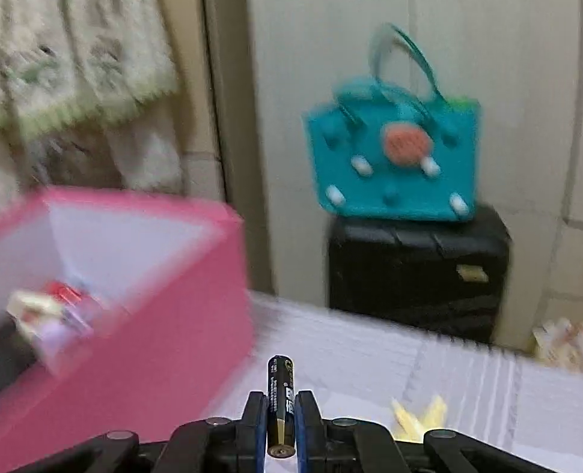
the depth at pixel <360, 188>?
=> 83.9 cm.
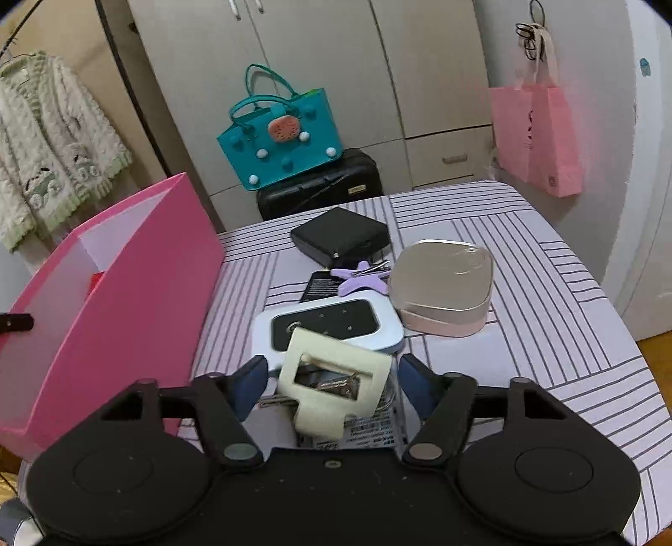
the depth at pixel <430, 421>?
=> 6.7 cm.
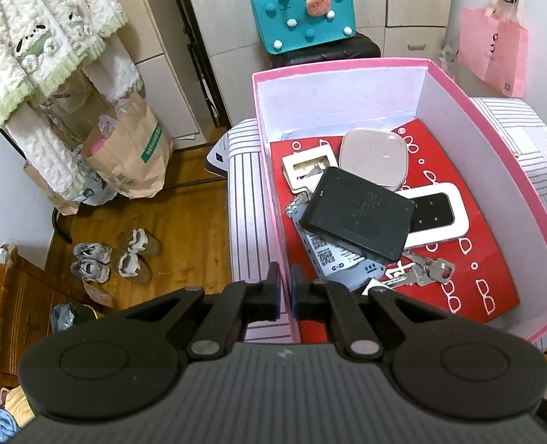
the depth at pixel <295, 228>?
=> 25.9 cm.
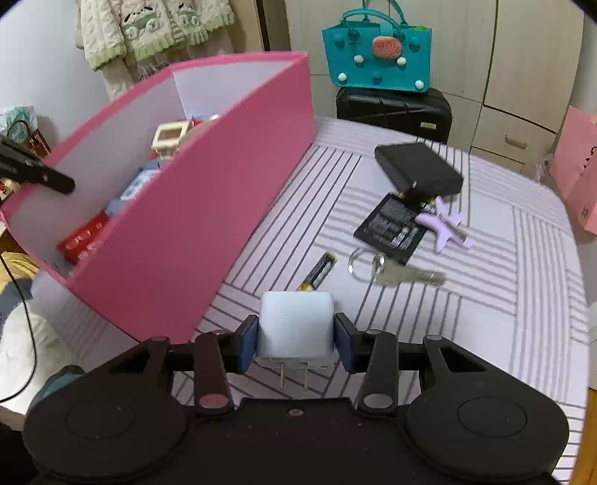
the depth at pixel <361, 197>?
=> 25.2 cm.
